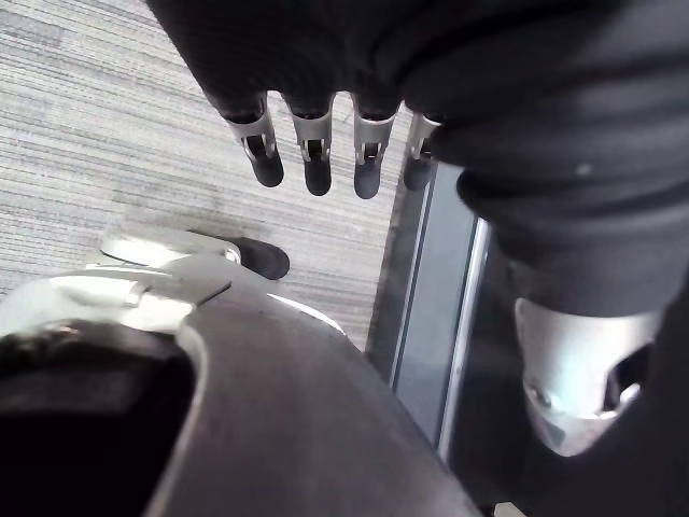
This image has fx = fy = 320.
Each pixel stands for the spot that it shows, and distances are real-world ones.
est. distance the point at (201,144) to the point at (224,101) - 483 millimetres
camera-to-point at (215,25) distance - 71 millimetres
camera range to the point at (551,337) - 78 millimetres
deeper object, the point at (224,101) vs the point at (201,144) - the point at (201,144)
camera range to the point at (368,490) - 62 millimetres
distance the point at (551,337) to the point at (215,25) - 104 millimetres
